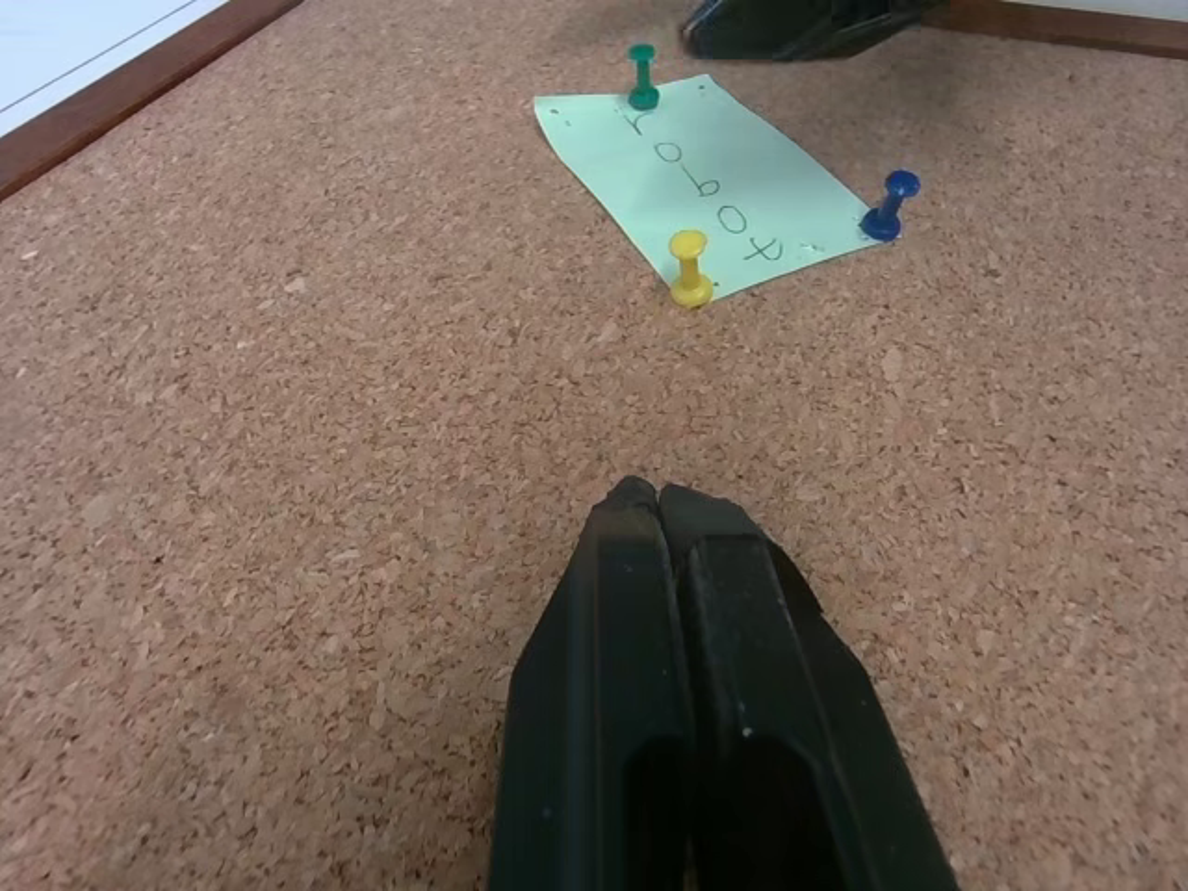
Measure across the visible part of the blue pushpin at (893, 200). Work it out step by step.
Actual size ≈ 1.4 cm
Endpoints: (874, 239), (908, 171)
Size in pixels = sqrt((908 - 874)^2 + (239 - 171)^2) = 76 px
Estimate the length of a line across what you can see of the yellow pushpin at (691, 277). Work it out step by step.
Actual size ≈ 1.4 cm
Endpoints: (691, 231), (691, 307)
Size in pixels = 307 - 231 = 76 px
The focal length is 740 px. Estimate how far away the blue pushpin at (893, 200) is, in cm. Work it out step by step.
Depth = focal length * actual size / size in pixels = 740 * 1.4 / 76 = 13.6 cm
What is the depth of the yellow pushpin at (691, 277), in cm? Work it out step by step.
Depth = focal length * actual size / size in pixels = 740 * 1.4 / 76 = 13.6 cm
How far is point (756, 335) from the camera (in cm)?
13.1
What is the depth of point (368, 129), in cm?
17.5
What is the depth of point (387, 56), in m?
0.198
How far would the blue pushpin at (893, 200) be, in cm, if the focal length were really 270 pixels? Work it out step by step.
Depth = focal length * actual size / size in pixels = 270 * 1.4 / 76 = 5.0 cm
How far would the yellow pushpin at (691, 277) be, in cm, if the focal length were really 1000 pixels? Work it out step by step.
Depth = focal length * actual size / size in pixels = 1000 * 1.4 / 76 = 18.4 cm
